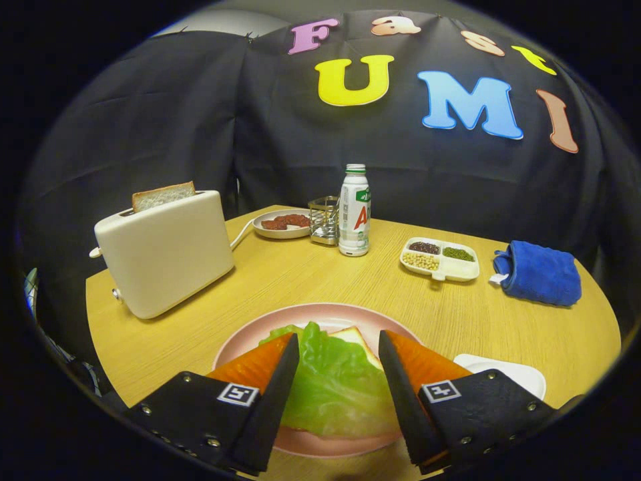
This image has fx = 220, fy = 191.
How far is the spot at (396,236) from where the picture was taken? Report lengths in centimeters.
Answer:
roughly 51.8 centimeters
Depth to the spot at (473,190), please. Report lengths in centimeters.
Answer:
roughly 52.0 centimeters
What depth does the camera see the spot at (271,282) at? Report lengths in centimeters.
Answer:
roughly 34.9 centimeters
